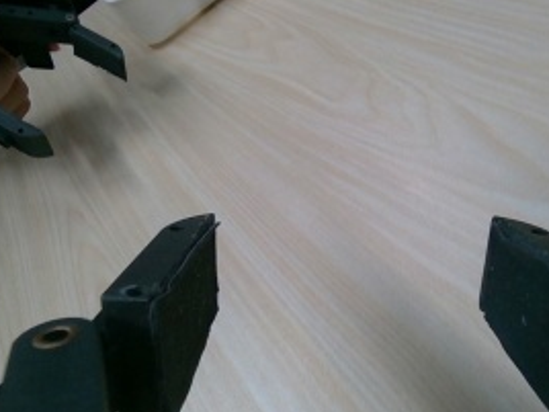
farther from viewpoint pixel (76, 390) vs pixel (349, 263):
pixel (349, 263)
shallower of pixel (408, 275) and pixel (427, 134):
pixel (408, 275)
lens-to-pixel (369, 195) distance:
195mm
front-most of pixel (519, 290), pixel (402, 35):
pixel (519, 290)
